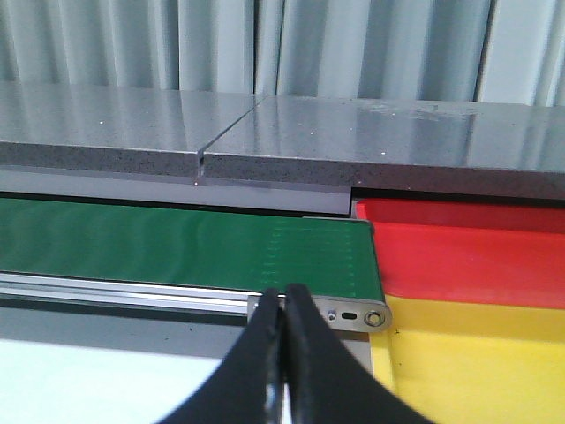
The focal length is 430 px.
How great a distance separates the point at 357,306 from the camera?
1.115ft

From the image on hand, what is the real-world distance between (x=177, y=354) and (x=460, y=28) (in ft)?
3.640

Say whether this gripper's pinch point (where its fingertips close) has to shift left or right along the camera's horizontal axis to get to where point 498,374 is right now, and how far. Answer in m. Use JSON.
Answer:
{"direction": "right", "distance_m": 0.177}

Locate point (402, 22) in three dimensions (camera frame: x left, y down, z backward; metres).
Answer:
(-0.327, -0.479, -1.171)

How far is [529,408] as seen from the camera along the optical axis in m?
0.330

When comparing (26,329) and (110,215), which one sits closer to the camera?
(26,329)

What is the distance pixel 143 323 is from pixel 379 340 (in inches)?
8.71

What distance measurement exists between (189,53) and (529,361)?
1.123 meters

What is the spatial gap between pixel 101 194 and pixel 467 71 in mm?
975

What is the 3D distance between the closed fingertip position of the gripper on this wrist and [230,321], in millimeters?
319

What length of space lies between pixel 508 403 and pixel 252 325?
0.327 m

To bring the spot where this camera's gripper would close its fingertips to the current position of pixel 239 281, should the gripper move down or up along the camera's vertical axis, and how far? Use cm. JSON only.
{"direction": "down", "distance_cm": 3.5}

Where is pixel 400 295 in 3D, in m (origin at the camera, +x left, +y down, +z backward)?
(-0.115, 0.089, -0.416)

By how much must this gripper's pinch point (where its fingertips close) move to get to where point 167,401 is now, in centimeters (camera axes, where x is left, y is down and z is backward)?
(8.9, 12.0, -21.8)

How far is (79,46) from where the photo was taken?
4.174 ft

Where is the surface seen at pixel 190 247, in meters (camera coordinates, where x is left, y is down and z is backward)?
(0.086, 0.044, -0.417)

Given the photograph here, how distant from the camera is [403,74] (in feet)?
3.983

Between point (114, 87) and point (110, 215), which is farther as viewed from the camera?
point (114, 87)

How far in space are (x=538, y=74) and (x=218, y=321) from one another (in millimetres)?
1107

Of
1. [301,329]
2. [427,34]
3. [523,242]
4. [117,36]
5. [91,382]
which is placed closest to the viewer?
[301,329]

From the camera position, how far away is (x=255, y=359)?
7.8cm

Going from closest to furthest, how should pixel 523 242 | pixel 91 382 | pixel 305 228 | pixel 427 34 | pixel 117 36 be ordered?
pixel 91 382 → pixel 305 228 → pixel 523 242 → pixel 427 34 → pixel 117 36

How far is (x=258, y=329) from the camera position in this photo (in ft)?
0.292

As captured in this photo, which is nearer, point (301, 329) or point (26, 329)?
point (301, 329)

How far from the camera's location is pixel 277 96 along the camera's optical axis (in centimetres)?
117.4

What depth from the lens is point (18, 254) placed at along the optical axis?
39.8 cm

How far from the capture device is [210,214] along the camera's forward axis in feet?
1.607
